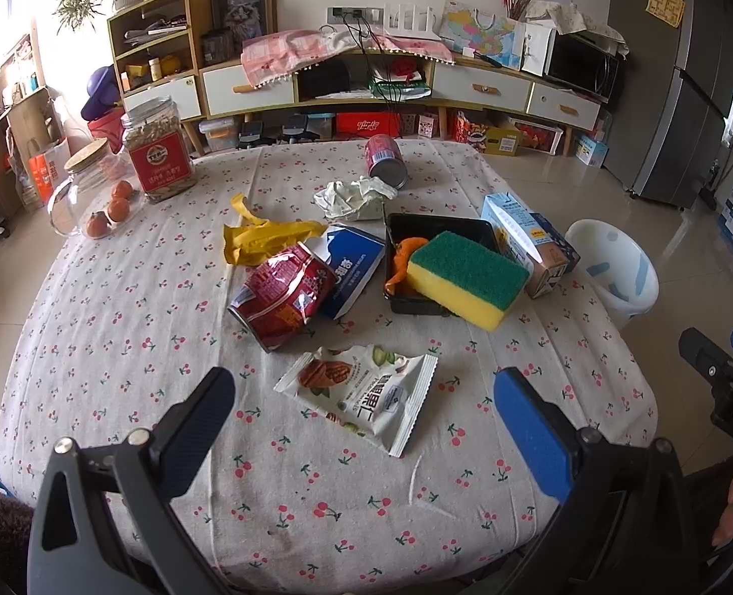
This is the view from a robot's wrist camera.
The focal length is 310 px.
- the nut wrapper at pixel [361, 395] depth (from camera): 21.9 centimetres.
- camera-to-counter at pixel [124, 320] distance: 25.0 centimetres.
- dist the nut wrapper at pixel [361, 395] to the counter at pixel [124, 320]: 25.4 centimetres.
- the spot at pixel [343, 271] or the spot at pixel [454, 300] nearer camera: The spot at pixel [454, 300].
- deeper object, the spot at pixel [278, 332] vs the spot at pixel [472, 161]: The spot at pixel [472, 161].
- the spot at pixel [379, 526]-the spot at pixel [400, 46] closer to camera: The spot at pixel [379, 526].
- the spot at pixel [365, 60] z-depth: 103.3 centimetres.
- Distance (the spot at pixel [472, 161], the spot at pixel [343, 271]): 35.4 centimetres.
